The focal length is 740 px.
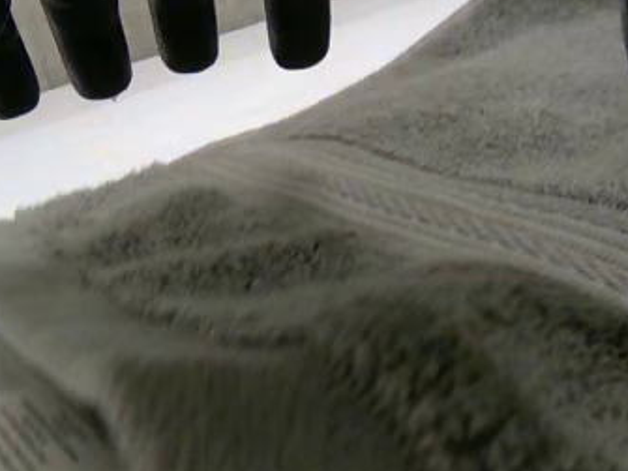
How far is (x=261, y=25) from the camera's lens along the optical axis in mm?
713

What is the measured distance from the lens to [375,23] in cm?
65.6

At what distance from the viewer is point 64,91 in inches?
24.32

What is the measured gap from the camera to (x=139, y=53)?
2.202 feet
